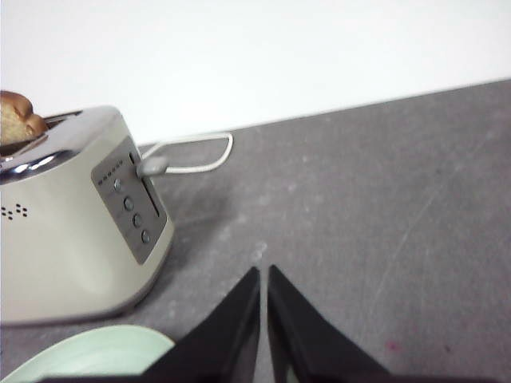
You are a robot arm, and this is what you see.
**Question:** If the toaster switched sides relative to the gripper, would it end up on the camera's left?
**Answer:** No

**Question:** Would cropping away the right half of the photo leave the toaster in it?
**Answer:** Yes

